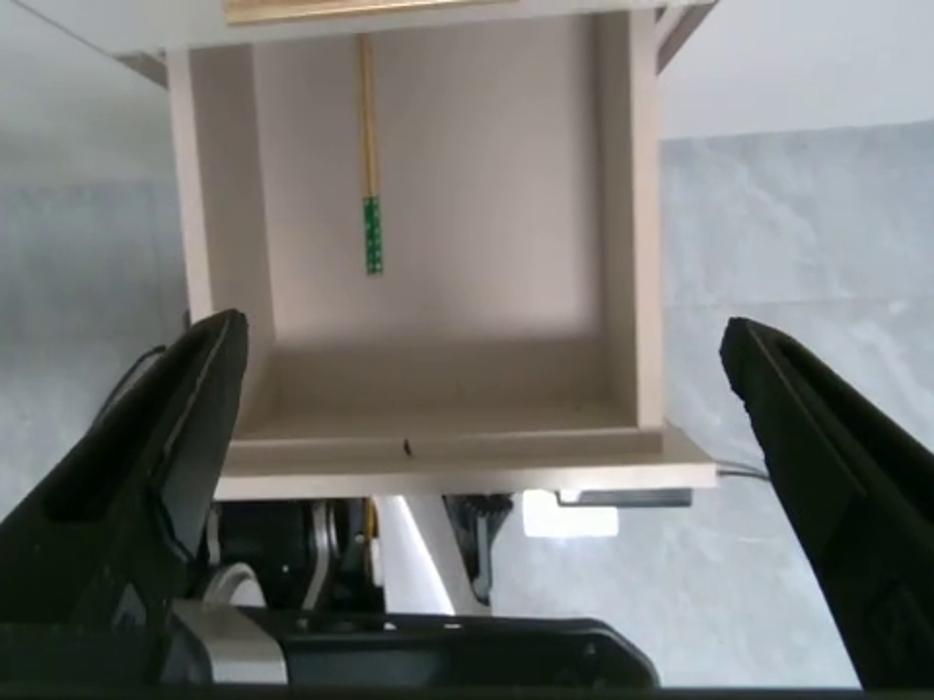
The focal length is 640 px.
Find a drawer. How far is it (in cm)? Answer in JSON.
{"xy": [456, 372], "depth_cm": 62.8}
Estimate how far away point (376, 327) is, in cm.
62.8
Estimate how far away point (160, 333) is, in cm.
102.8
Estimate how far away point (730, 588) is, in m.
0.998
